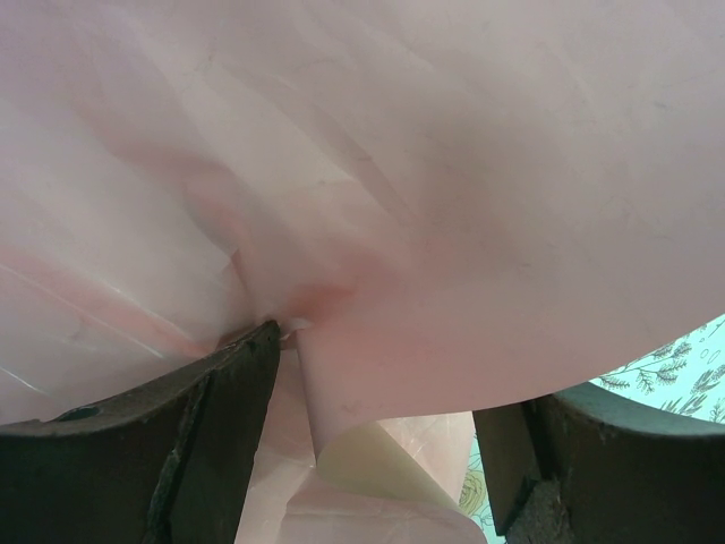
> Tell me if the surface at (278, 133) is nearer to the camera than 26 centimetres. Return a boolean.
true
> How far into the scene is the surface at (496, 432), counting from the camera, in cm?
The surface at (496, 432) sits about 11.0 centimetres away.
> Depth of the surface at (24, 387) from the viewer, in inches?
Roughly 5.0 inches.
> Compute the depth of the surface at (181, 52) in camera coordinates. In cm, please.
Its depth is about 10.9 centimetres.
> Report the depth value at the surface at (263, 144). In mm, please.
Depth: 123 millimetres.
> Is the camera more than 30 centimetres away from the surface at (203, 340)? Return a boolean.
false
